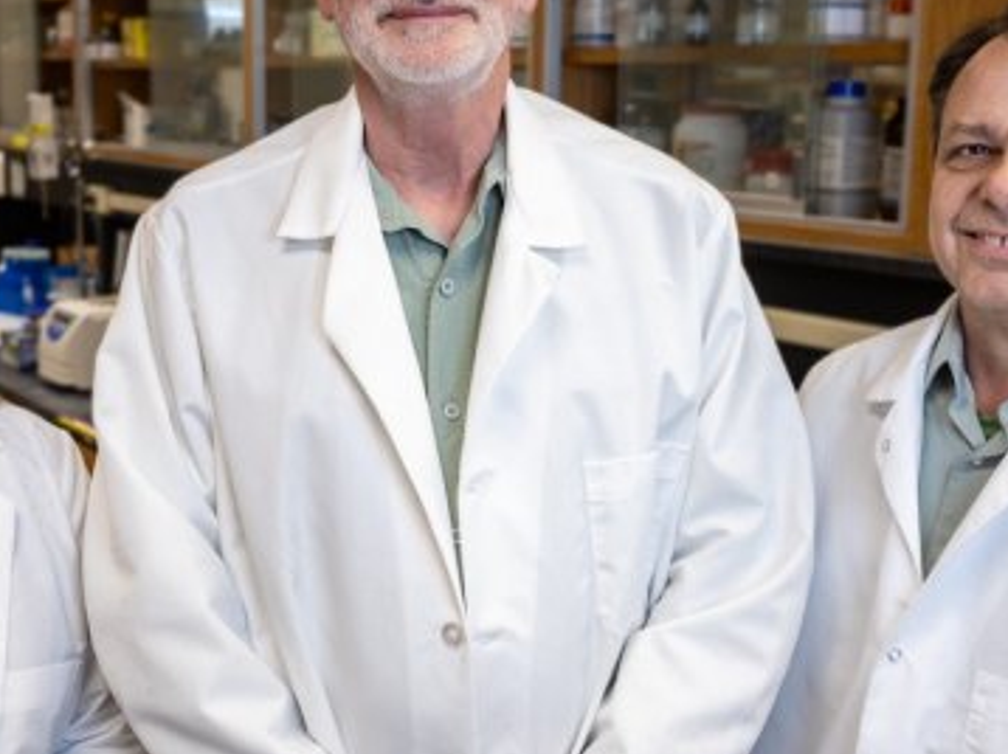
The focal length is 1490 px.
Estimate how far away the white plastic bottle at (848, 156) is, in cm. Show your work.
Edge pixels: (850, 76), (841, 218)
Physical size ≈ 23.9 cm
Apparent size = √((850 - 841)² + (218 - 76)²) = 142 px
Depth = focal length · physical size / apparent size = 1490 · 23.9 / 142 = 250.8 cm
